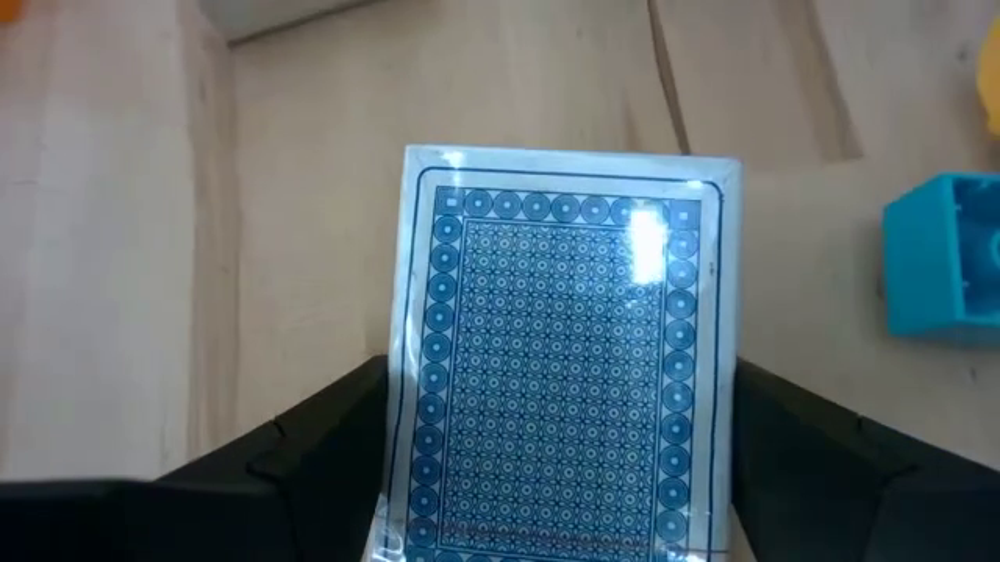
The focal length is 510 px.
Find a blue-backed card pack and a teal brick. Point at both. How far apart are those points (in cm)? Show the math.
Blue-backed card pack: at (557, 367), depth: about 9.0 cm
Teal brick: at (942, 255), depth: about 9.9 cm
Difference across the image: about 8.0 cm
Depth difference = 9.9 - 9.0 = 0.9 cm
Total distance = sqrt(difference across the image^2 + depth difference^2) = sqrt(8.0^2 + 0.9^2) = 8.1 cm
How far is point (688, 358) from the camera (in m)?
0.088
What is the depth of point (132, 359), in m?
0.116
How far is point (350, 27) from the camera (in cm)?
13.6
